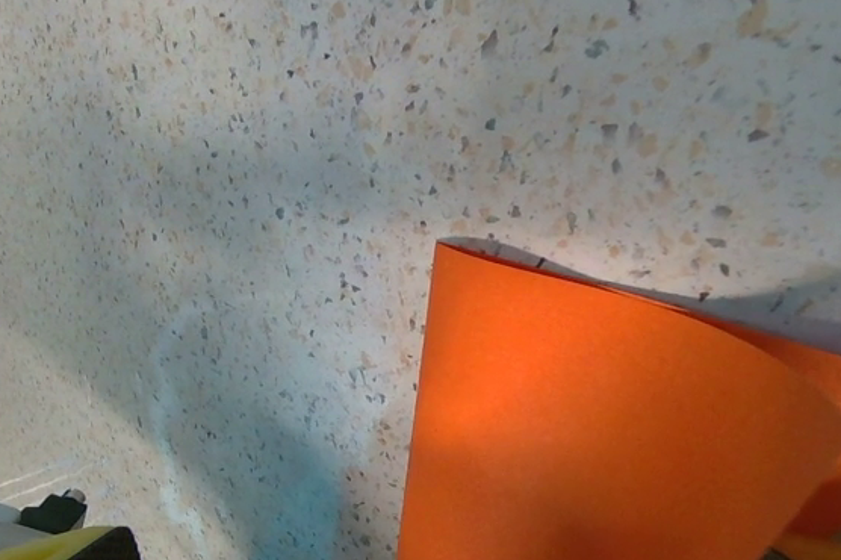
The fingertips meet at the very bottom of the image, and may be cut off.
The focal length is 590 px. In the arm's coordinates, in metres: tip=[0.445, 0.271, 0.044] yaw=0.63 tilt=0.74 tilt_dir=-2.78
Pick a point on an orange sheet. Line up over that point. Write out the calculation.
Orange sheet: pixel (616, 447)
Going straight down, the gripper lands at: (524, 482)
Error right in the image ≈ 0.017 m
Error up in the image ≈ 0.013 m
Image right, in the arm's axes = (cos(yaw), sin(yaw)) = (cos(0.63), sin(0.63)) = (0.808, 0.589)
Image up, in the arm's axes = (-sin(yaw), cos(yaw)) = (-0.589, 0.808)
Move = error right * image right + error up * image up = 0.017 * (0.808, 0.589) + 0.013 * (-0.589, 0.808) = (0.006, 0.021) m
Goal = tip + move = (0.445, 0.271) + (0.006, 0.021) = (0.451, 0.292) m
Length of the move = sqrt(0.006^2 + 0.021^2) = 0.022 m
Lined up to begin with (within 0.02 m)? 0.022 >= 0.02, so no
